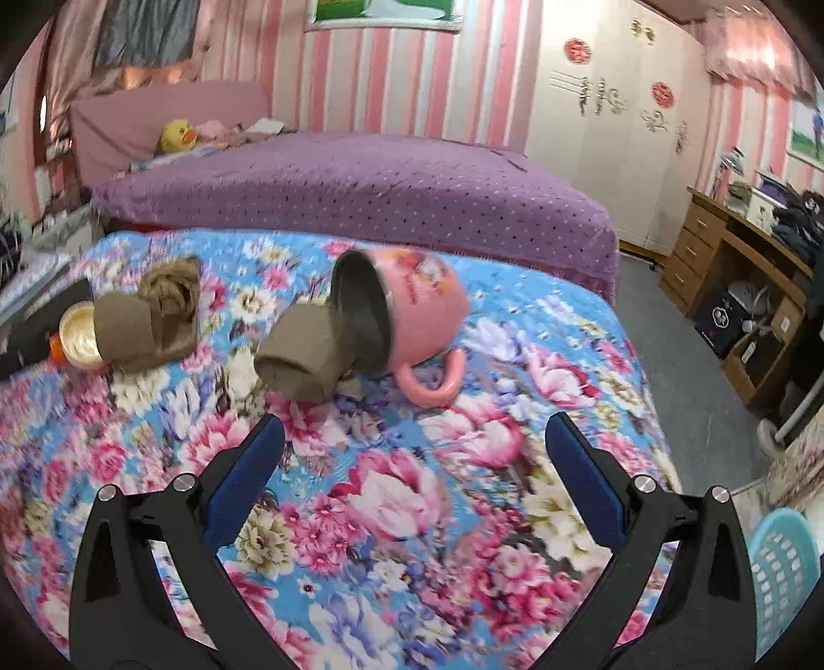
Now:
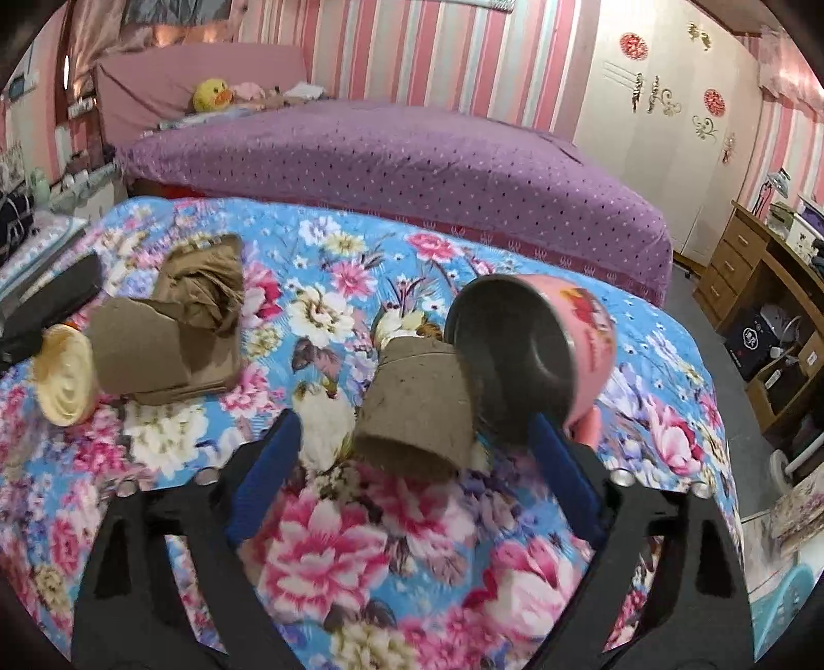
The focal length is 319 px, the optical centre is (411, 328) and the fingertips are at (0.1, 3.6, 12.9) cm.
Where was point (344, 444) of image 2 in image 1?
[258, 381]
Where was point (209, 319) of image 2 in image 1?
[176, 306]
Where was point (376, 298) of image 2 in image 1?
[292, 289]
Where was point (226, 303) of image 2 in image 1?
[188, 295]
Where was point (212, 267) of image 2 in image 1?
[177, 271]
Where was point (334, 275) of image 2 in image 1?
[265, 278]
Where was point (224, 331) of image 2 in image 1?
[186, 318]
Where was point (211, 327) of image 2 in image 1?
[177, 313]
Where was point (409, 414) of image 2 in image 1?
[287, 342]
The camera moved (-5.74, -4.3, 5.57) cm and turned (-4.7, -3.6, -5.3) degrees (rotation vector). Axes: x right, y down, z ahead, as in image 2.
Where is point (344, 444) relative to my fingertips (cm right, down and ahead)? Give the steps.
Same point in image 1: (258, 381)
Lens distortion: small
Corrected for the turn = (258, 381) rotated by (4.7, 3.6, 5.3) degrees = (280, 340)
Disparity in y = 340 - 444 = -104 px
Pixels from centre = 340 - 328 = 12 px
Depth = (focal length × move down - pixels from centre × move ahead) / disparity = (319 × (-4.3) - 12 × 5.57) / (-104) = (-1371.7 - 66.84) / (-104) = -1438.54 / (-104) = 13.8 cm
Right of the camera ≈ -3.1 cm
Down from the camera ≈ 5.3 cm
From the fingertips = (right, down, depth) - fingertips = (-3.1, 5.3, 13.8) - (0.1, 3.6, 12.9) = (-3.2, 1.7, 0.9) cm
Between the fingers? no
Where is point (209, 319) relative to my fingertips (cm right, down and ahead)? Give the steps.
Same point in image 1: (176, 306)
Lens distortion: too large to triangulate
Depth ≈ 15.0 cm
Right of the camera ≈ -11.1 cm
Down from the camera ≈ -0.5 cm
From the fingertips = (right, down, depth) - fingertips = (-11.1, -0.5, 15.0) - (0.1, 3.6, 12.9) = (-11.2, -4.1, 2.1) cm
Between the fingers? no
